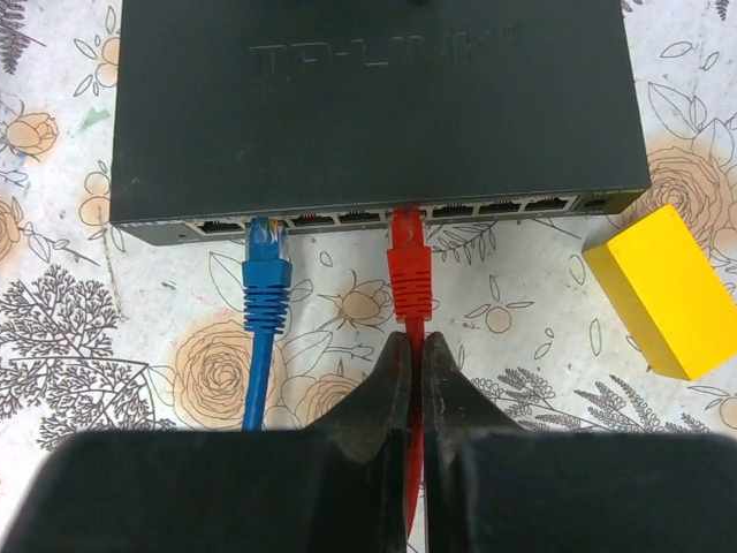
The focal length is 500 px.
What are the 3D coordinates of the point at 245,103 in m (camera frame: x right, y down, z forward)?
(-0.036, -0.052, 0.153)

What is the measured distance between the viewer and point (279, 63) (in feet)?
0.51

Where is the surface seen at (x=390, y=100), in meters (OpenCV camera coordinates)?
(0.007, -0.052, 0.149)

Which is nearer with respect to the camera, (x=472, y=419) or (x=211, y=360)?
(x=472, y=419)

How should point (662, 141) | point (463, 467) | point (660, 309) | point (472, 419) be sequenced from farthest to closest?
point (662, 141), point (660, 309), point (472, 419), point (463, 467)

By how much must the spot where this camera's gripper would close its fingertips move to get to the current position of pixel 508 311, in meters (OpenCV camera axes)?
(0.034, -0.008, 0.023)

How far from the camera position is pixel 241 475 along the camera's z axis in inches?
1.30

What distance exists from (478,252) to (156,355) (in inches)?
4.73

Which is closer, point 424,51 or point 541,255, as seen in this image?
point 424,51

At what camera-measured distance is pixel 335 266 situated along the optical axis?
180mm

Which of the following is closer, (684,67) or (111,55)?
(684,67)

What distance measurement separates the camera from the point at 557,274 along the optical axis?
0.560ft

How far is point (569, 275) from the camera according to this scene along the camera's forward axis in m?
0.17

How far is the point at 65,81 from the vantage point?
19.8 centimetres

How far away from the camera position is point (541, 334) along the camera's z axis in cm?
17.0

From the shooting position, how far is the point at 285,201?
0.484 ft

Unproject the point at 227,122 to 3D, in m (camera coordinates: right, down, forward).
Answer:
(-0.041, -0.045, 0.152)

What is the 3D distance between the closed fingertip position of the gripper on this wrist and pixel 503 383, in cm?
4.2

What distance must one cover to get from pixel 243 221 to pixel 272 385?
60mm

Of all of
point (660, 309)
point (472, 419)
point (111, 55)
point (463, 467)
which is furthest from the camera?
point (111, 55)

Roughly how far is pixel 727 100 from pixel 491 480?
20.1 centimetres

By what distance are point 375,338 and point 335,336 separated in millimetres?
14

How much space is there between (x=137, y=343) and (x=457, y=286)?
0.12 m

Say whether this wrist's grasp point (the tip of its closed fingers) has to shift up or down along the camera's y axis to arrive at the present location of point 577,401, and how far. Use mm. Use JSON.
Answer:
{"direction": "down", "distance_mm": 24}

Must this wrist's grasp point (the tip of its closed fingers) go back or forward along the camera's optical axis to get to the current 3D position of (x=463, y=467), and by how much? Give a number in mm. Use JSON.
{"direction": "back", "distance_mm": 116}

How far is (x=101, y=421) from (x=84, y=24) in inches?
5.79

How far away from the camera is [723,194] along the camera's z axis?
16.7cm
